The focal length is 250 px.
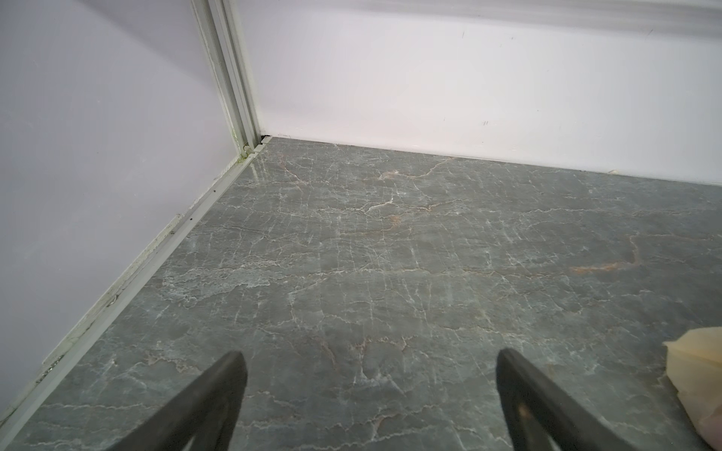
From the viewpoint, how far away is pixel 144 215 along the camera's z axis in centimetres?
28.2

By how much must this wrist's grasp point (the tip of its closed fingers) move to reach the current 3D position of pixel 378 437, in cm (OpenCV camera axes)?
(1.0, 7.7, 6.7)

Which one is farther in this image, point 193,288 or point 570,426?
point 193,288

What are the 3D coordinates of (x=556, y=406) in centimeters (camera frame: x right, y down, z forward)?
(5.0, 4.5, 6.7)

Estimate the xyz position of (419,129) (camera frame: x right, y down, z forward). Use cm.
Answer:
(9.1, -14.5, 42.3)

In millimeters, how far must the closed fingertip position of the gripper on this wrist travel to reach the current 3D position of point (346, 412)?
102

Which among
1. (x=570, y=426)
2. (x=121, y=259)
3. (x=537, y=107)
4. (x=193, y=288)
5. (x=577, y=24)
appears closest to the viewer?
(x=570, y=426)

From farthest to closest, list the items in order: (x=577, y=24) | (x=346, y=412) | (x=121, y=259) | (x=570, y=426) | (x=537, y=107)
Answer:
(x=537, y=107), (x=577, y=24), (x=121, y=259), (x=346, y=412), (x=570, y=426)

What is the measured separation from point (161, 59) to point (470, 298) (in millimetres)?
405

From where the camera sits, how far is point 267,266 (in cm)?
25.0

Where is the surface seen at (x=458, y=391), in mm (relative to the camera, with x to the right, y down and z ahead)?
(66, 112, 180)

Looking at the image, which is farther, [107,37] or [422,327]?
[107,37]

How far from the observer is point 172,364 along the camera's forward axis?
187 millimetres

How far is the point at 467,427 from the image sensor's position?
6.55 inches

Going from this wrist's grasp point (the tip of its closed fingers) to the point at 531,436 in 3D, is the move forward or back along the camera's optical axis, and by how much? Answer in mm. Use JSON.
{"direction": "back", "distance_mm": 20}

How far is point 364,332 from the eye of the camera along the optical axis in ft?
0.679

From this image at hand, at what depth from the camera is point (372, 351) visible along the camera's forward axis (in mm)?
197

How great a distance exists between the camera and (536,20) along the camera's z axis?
1.059 feet

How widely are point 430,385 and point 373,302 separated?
0.072 m

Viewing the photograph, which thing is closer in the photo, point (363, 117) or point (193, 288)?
point (193, 288)

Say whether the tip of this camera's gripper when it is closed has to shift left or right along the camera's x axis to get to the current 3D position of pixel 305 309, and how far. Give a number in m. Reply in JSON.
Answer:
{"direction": "left", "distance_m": 0.050}

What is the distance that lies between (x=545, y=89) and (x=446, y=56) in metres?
0.151

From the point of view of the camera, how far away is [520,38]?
1.099 ft

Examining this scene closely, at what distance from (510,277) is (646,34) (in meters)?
0.347

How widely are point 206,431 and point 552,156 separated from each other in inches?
20.19

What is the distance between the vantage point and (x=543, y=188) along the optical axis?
0.357 metres

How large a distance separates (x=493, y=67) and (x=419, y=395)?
39.2 cm
